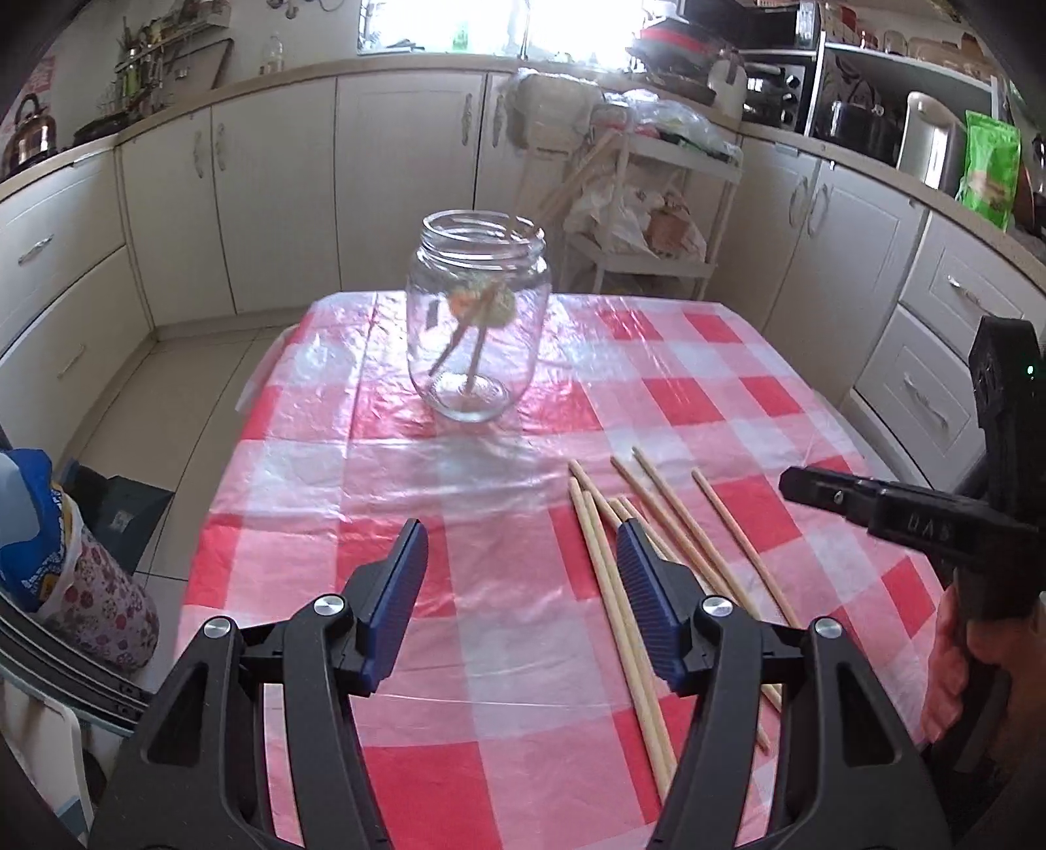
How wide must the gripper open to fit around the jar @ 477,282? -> approximately 7.9 centimetres
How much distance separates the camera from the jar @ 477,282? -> approximately 19.2 centimetres
